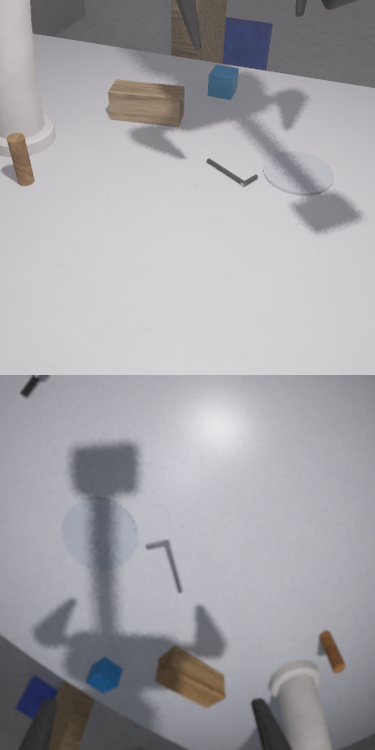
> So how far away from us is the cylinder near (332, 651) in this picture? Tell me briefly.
It's 30.2 centimeters away.
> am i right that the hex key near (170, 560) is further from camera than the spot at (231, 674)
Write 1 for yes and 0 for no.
0
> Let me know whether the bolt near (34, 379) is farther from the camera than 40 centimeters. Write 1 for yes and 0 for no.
0
